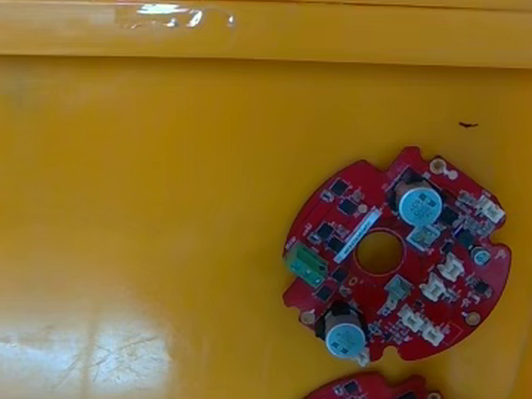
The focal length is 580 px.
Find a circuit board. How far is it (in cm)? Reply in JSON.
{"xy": [448, 272], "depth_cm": 23.9}
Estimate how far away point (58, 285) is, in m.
0.25
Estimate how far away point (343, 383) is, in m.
0.27
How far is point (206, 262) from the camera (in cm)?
25.0
